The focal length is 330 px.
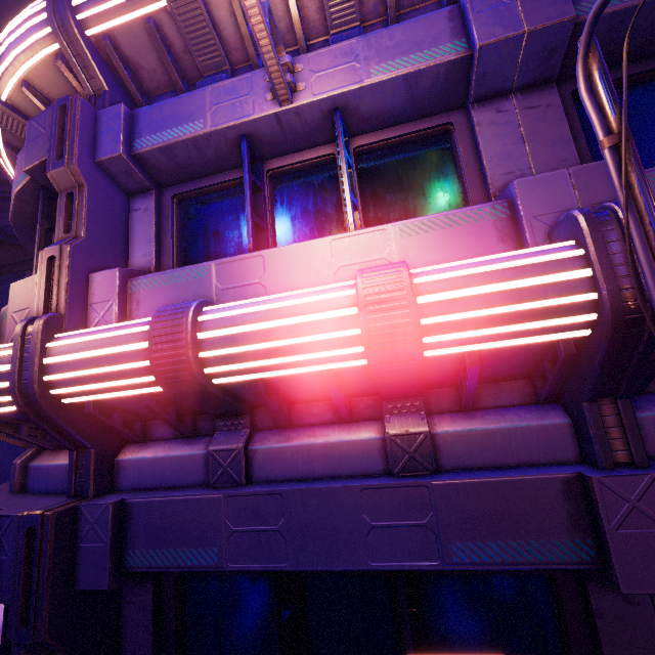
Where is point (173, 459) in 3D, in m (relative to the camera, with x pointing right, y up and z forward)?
(-1.68, -1.43, 3.57)

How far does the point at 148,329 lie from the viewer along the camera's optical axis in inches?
113

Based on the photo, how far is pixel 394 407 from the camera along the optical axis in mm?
3236

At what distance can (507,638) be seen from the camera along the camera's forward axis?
2982 mm

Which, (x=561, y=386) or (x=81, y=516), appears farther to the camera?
(x=81, y=516)

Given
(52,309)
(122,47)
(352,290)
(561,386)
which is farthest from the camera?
(122,47)

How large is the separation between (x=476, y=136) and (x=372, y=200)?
4.28 feet

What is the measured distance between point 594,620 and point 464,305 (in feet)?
9.19

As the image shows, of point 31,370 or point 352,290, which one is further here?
point 31,370

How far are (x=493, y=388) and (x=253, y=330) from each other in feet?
7.63

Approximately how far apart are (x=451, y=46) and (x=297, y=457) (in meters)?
4.54

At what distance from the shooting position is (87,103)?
412 cm

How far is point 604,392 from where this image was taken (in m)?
2.56

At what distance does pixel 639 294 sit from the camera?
1841 mm

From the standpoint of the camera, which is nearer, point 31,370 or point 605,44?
point 31,370

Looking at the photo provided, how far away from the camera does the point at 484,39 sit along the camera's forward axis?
3205mm

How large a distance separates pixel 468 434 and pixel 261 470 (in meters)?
2.04

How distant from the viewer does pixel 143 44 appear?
14.4 ft

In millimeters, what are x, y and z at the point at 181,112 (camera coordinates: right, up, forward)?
(-1826, 2698, 4102)

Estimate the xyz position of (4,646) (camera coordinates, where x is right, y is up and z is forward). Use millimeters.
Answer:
(-3314, -3272, 3361)

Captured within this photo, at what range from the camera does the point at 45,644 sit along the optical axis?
2.83m

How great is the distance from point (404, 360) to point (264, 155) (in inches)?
132

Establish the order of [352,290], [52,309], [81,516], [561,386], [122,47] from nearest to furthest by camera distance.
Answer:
[352,290]
[561,386]
[81,516]
[52,309]
[122,47]
